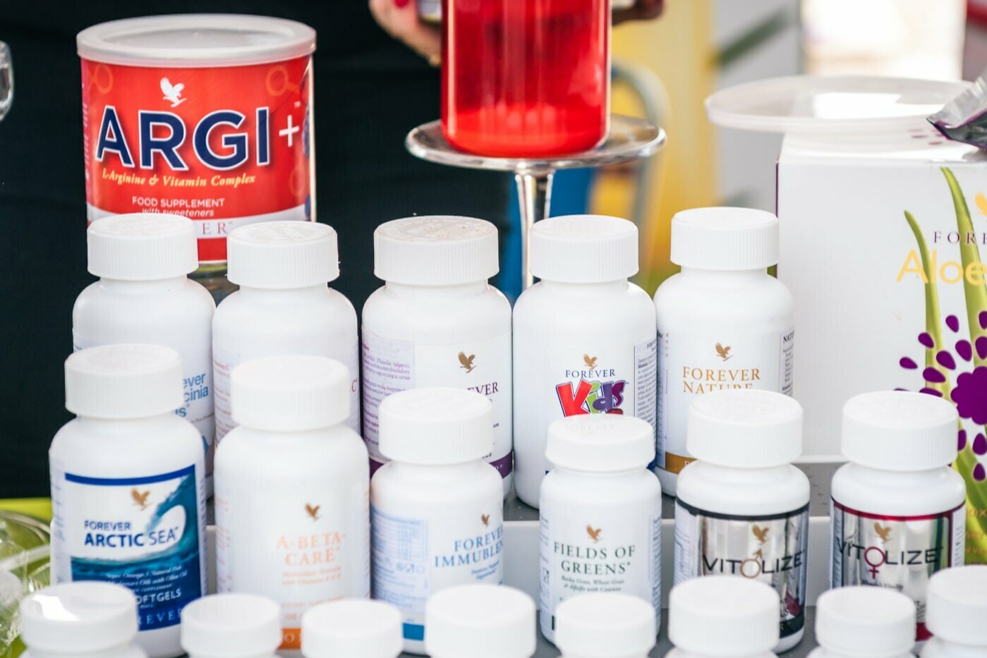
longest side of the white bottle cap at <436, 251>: 54 millimetres
